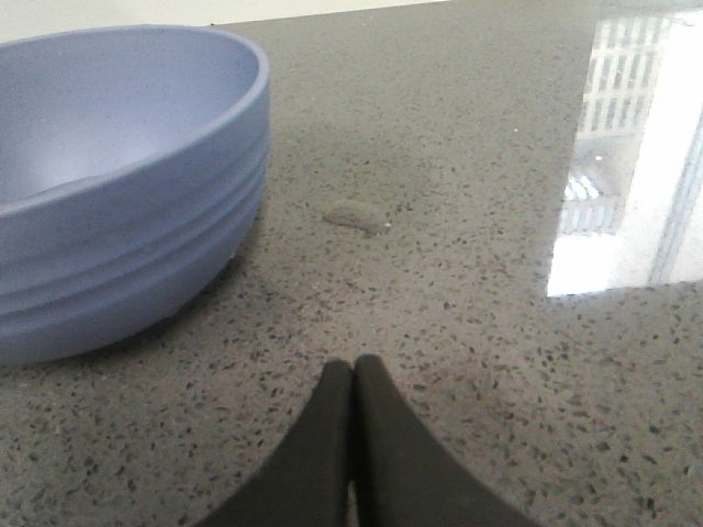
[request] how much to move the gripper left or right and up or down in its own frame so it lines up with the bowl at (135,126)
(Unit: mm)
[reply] left: 87 / up: 42
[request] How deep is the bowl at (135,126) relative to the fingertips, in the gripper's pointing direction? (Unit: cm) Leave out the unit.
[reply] 12.5
